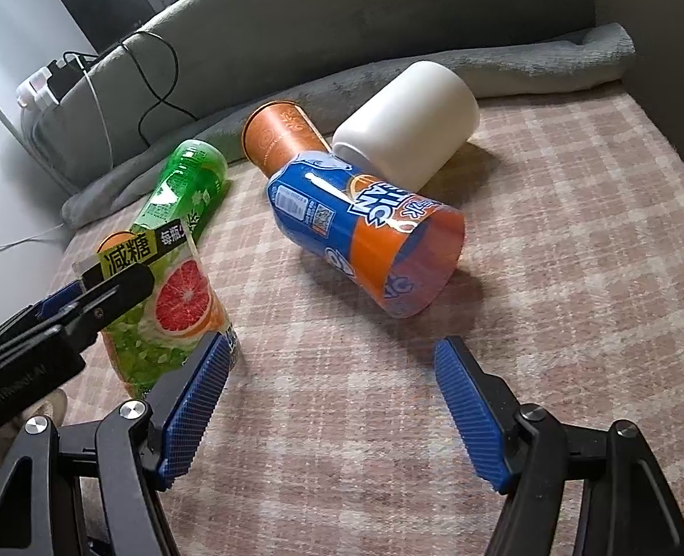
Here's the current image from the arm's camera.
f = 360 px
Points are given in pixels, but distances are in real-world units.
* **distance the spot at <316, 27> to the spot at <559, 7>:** 249 mm
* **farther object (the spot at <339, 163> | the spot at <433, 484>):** the spot at <339, 163>
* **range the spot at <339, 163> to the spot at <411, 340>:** 113 mm
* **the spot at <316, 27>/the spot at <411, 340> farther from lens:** the spot at <316, 27>
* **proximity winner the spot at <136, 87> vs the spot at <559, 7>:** the spot at <559, 7>
